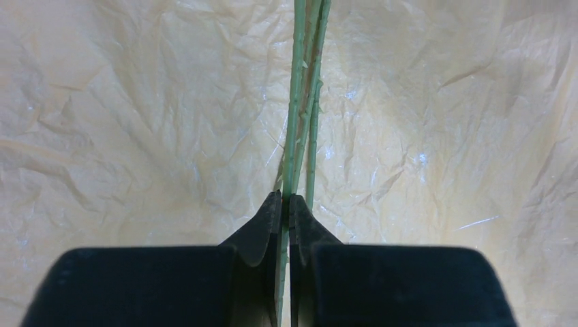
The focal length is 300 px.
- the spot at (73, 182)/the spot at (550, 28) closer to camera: The spot at (73, 182)
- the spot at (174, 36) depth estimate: 175 mm
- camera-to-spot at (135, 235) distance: 199 mm
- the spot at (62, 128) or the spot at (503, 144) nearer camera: The spot at (62, 128)
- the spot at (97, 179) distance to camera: 174 mm
